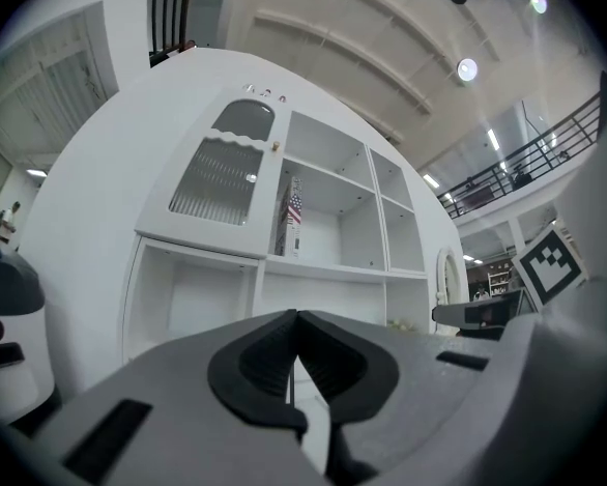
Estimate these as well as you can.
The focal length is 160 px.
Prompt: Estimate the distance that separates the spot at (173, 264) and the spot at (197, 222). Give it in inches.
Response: 10.7

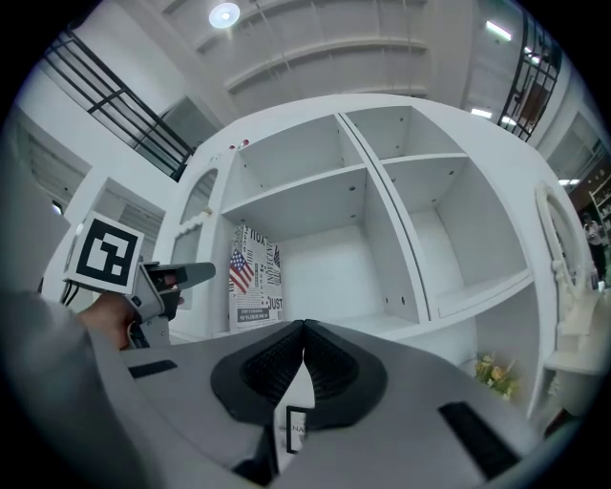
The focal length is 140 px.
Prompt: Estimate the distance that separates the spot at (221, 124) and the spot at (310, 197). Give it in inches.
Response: 146.0

